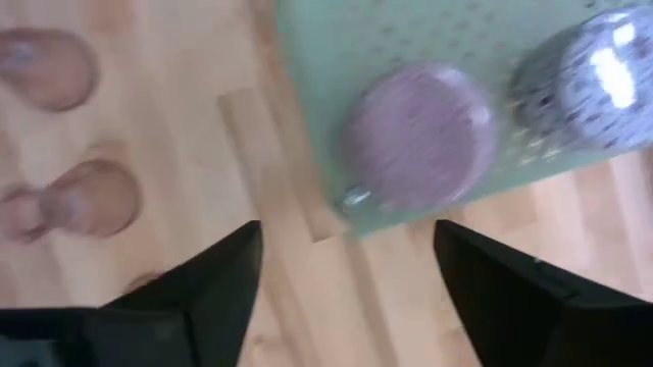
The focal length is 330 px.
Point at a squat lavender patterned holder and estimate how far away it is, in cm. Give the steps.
Position in the image: (582, 90)
Endpoints: (582, 23), (582, 149)
Apparent size = 149 − 23 = 126 px
Physical size ≈ 5.5 cm
Distance from the camera = focal length × physical size ÷ apparent size = 330 × 5.5 ÷ 126 = 14.4 cm
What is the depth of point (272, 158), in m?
0.305
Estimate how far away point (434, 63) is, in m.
0.135
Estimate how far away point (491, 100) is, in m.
0.179
